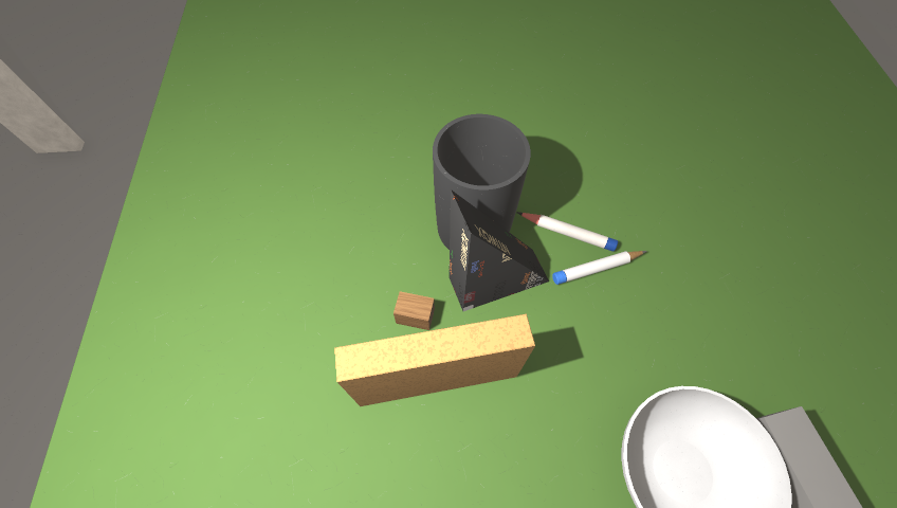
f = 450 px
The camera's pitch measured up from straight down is 28 deg.
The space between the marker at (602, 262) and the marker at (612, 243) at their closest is 0.005 metres.
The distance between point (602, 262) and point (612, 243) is 0.031 metres.
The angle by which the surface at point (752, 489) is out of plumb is 42 deg.
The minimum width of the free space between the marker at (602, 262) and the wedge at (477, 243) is 0.005 metres.
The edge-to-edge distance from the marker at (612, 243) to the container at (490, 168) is 0.012 metres.
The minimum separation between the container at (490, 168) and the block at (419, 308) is 0.074 metres.
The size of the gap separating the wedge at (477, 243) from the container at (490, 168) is 0.008 metres.
